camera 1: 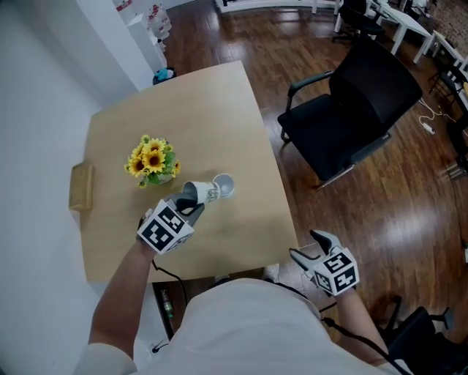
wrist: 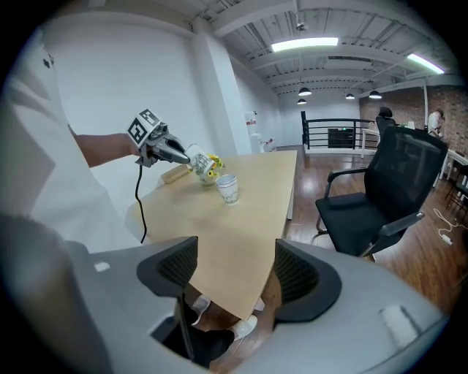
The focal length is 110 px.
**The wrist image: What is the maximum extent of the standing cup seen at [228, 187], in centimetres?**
Roughly 10.9 cm.

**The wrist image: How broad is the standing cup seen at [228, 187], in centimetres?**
Roughly 6.6 cm.

